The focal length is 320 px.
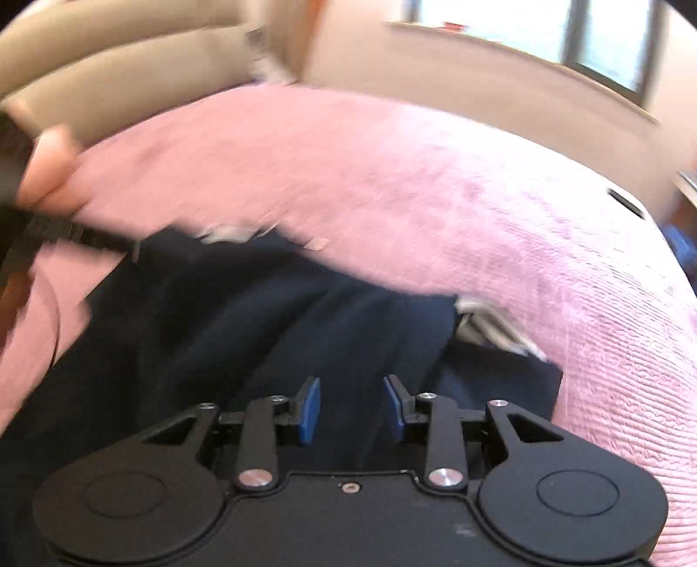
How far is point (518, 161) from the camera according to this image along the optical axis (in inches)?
31.81

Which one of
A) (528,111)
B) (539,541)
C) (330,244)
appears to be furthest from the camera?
(528,111)

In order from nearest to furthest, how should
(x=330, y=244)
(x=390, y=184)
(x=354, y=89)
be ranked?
(x=330, y=244), (x=390, y=184), (x=354, y=89)

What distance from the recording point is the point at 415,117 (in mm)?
973

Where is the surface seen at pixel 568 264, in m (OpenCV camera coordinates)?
(0.367, -0.072, 0.467)

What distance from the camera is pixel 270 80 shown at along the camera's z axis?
1.606 m

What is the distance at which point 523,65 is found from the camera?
1.242 metres

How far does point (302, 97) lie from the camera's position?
1.058 meters

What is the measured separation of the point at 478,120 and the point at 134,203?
1783 mm

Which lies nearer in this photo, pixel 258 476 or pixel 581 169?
pixel 258 476

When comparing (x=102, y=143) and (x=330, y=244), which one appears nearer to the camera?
(x=330, y=244)

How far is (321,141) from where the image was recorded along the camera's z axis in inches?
27.38

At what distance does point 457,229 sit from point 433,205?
2.92 inches

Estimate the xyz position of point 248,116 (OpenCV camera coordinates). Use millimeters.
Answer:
(-328, -592, 846)

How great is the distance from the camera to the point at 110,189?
1.669ft

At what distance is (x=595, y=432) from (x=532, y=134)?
181.0cm

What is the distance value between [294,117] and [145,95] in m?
0.647

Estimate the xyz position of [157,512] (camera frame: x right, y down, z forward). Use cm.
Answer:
(-3.6, 3.7, 4.2)

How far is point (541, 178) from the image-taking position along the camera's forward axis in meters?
0.739

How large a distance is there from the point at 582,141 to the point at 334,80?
61.53 inches

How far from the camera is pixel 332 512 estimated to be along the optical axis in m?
0.049

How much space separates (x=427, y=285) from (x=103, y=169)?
824 millimetres

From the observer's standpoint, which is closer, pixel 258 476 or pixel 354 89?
pixel 258 476
